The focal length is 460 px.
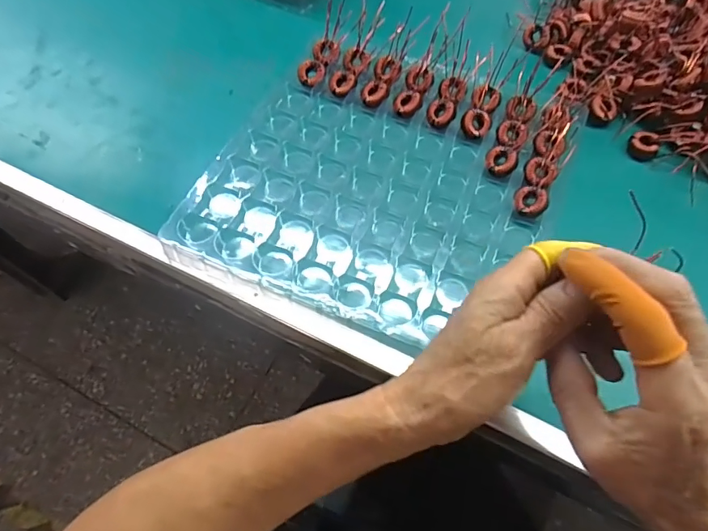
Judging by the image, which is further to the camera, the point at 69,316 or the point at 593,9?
the point at 69,316

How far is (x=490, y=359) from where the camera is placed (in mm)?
223

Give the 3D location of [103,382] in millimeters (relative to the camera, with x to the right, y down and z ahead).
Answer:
(-561, 263, 1049)

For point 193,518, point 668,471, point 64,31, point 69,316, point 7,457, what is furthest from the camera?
point 69,316

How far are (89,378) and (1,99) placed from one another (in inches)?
29.90

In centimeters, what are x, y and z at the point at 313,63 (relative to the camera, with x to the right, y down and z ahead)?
(-4.0, -19.9, 45.8)

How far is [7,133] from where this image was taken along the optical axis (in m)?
0.45

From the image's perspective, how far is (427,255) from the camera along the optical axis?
372 mm

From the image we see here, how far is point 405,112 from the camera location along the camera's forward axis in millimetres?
436

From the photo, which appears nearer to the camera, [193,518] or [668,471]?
[668,471]

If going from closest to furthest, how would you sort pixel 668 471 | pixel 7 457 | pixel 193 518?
1. pixel 668 471
2. pixel 193 518
3. pixel 7 457

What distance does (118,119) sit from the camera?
45.1 cm

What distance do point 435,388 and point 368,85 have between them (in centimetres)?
32.0

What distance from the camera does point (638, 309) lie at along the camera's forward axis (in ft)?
0.63

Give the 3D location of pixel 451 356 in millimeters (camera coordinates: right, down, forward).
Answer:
(50, 46, 233)

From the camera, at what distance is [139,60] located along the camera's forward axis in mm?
500

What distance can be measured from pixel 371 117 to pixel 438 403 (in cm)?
29.6

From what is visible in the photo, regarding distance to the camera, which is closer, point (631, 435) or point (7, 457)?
point (631, 435)

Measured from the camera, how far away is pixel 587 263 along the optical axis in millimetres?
206

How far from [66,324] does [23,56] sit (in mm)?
783

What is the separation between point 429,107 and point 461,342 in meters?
0.28

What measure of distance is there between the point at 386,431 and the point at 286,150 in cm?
27.2

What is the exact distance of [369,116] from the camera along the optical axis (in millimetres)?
439
